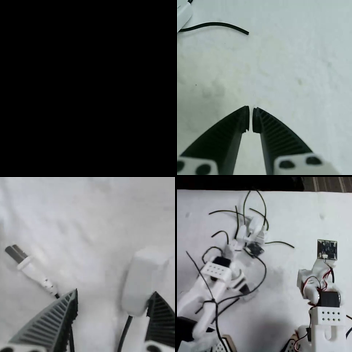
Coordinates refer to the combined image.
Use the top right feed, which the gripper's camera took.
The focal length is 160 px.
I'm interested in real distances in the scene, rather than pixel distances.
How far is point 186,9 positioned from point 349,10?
235 mm

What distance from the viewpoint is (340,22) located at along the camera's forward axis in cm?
24.1

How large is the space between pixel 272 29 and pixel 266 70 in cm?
6.2

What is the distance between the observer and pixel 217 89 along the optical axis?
22.2cm

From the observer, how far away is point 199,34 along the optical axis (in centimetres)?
24.1

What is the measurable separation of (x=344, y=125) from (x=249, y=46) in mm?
164

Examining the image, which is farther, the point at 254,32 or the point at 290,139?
the point at 254,32

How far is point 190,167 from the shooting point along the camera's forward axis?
7.0 centimetres

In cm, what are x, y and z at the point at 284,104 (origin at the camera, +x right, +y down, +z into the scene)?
(2.6, 2.2, 21.6)

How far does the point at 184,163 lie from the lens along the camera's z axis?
72 millimetres

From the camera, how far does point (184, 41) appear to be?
0.784 ft

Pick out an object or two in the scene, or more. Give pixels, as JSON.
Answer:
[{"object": "black cable", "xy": [213, 24]}]

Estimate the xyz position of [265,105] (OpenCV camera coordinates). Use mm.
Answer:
(2, 24, 216)

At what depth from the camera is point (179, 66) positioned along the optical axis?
0.230m

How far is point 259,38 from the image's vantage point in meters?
0.238

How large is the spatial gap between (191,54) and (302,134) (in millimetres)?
188

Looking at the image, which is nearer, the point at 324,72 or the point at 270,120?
the point at 270,120

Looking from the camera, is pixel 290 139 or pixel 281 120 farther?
pixel 281 120
